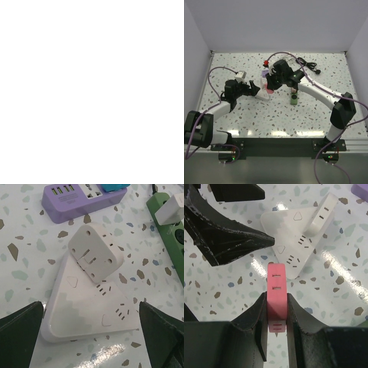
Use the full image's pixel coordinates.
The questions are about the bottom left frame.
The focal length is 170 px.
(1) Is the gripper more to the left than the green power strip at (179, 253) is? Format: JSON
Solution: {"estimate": true}
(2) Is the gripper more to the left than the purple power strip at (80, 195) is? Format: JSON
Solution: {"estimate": false}
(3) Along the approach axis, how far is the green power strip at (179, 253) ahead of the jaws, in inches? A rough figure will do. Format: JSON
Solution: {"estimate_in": 7}
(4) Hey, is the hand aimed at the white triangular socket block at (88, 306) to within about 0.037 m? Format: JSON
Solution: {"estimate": false}
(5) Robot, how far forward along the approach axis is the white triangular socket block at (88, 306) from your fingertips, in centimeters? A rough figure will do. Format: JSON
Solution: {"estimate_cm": 3}
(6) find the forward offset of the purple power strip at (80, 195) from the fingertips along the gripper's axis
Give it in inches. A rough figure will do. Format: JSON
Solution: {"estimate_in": 8}
